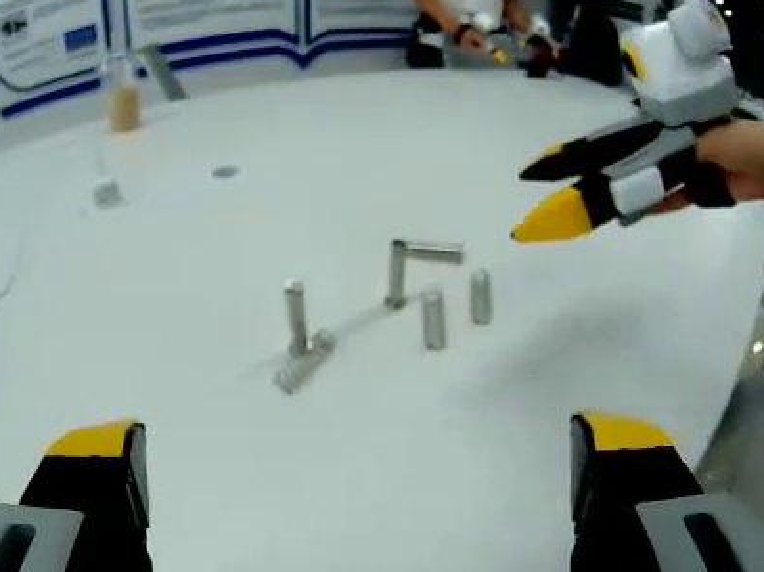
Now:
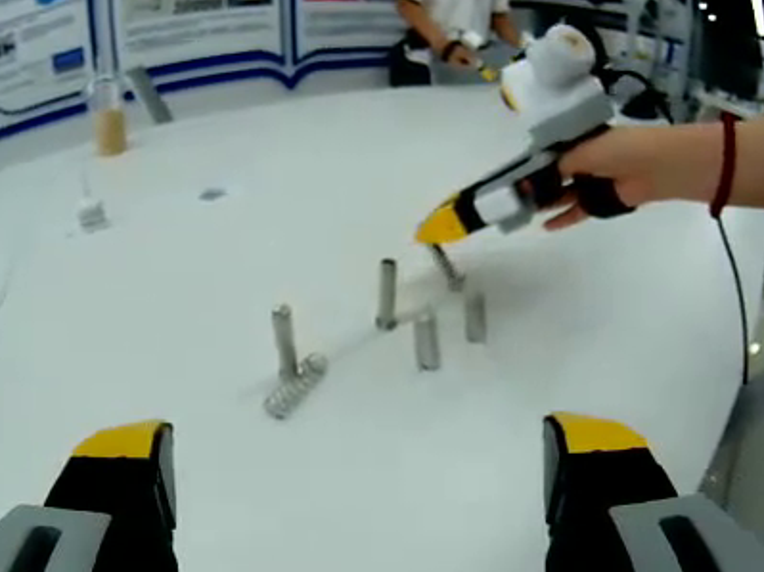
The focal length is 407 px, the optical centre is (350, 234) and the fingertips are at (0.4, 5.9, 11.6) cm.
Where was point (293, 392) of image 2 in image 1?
[303, 368]
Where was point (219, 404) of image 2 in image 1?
[226, 381]
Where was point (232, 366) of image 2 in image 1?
[243, 342]
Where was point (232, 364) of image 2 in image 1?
[243, 340]
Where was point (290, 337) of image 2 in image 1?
[301, 313]
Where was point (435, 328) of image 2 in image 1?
[442, 308]
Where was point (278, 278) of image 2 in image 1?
[289, 256]
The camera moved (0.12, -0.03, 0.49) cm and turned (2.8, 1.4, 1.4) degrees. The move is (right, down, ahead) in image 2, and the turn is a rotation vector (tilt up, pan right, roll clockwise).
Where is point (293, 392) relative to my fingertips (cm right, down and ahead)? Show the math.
In image 1: (303, 368)
Lens distortion: small
Corrected for the turn = (303, 368) rotated by (-2.8, -1.4, -1.4) degrees = (296, 392)
Disparity in x = 296 - 293 = 3 px, too small to triangulate
Estimated depth ≈ 24.9 cm
Right of the camera ≈ -3.7 cm
Down from the camera ≈ 10.3 cm
Offset = (right, down, depth) - fingertips = (-3.7, 10.3, 24.9) - (0.4, 5.9, 11.6) = (-4.1, 4.4, 13.3) cm
Between the fingers? no
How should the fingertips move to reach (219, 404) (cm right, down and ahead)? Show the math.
In image 1: (226, 381)
Lens distortion: too large to triangulate
Estimated depth ≈ 24.1 cm
Right of the camera ≈ -8.6 cm
Down from the camera ≈ 11.2 cm
Offset = (right, down, depth) - fingertips = (-8.6, 11.2, 24.1) - (0.4, 5.9, 11.6) = (-9.0, 5.3, 12.5) cm
Between the fingers? no
